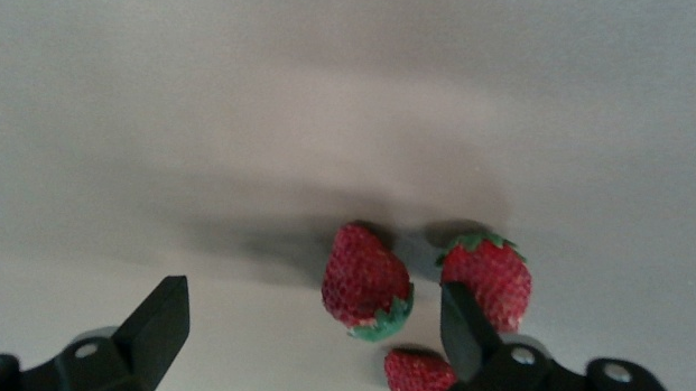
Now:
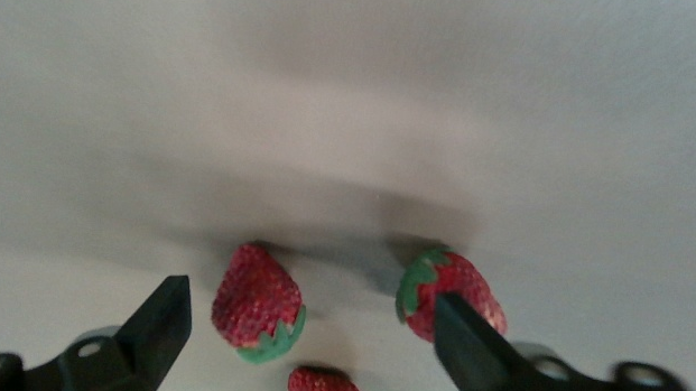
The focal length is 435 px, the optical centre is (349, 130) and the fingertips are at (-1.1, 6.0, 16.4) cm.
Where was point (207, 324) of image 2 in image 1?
[315, 306]
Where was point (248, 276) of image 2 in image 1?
[356, 254]
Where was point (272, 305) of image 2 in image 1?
[384, 282]
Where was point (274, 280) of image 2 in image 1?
[382, 258]
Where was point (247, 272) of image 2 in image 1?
[355, 251]
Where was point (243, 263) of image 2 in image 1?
[350, 243]
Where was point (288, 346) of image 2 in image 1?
[402, 323]
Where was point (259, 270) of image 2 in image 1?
[366, 249]
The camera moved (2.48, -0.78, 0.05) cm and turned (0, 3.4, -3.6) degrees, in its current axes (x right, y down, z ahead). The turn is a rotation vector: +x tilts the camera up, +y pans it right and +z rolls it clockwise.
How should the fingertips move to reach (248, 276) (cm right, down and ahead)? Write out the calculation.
Match in image 1: (356, 254)
Lens distortion: small
Corrected for the turn = (356, 254) rotated by (0, -3.4, 3.6) degrees = (322, 254)
Disparity in x = 322 - 248 = 74 px
Pixels from centre = 322 - 349 = -27 px
Depth = (focal length · move right - pixels from centre · move ahead) / disparity = (435 · 2.48 - (-27) · 0.05) / 74 = (1078.8 - (-1.35)) / 74 = 1080.15 / 74 = 14.6 cm
Right of the camera = (x - centre x) · depth / focal length = (248 - 349) · 14.6 / 435 = -3.4 cm
Down from the camera = (y - centre y) · depth / focal length = (276 - 130) · 14.6 / 435 = 4.9 cm
From the fingertips = (right, down, depth) - fingertips = (-3.4, 4.9, 14.6) - (-1.1, 6.0, 16.4) = (-2.3, -1.1, -1.8) cm
Between the fingers? maybe
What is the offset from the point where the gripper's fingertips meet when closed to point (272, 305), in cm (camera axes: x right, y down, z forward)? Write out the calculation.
Match in image 1: (384, 282)
Lens distortion: small
Corrected for the turn = (384, 282) rotated by (0, -3.4, 3.6) degrees = (349, 283)
Disparity in x = 349 - 272 = 77 px
Pixels from centre = 349 - 349 = 0 px
Depth = (focal length · move right - pixels from centre · move ahead) / disparity = (435 · 2.48 - 0 · 0.05) / 77 = (1078.8 - 0) / 77 = 1078.8 / 77 = 14.0 cm
Right of the camera = (x - centre x) · depth / focal length = (272 - 349) · 14.0 / 435 = -2.5 cm
Down from the camera = (y - centre y) · depth / focal length = (305 - 130) · 14.0 / 435 = 5.6 cm
From the fingertips = (right, down, depth) - fingertips = (-2.5, 5.6, 14.0) - (-1.1, 6.0, 16.4) = (-1.4, -0.4, -2.4) cm
Between the fingers? yes
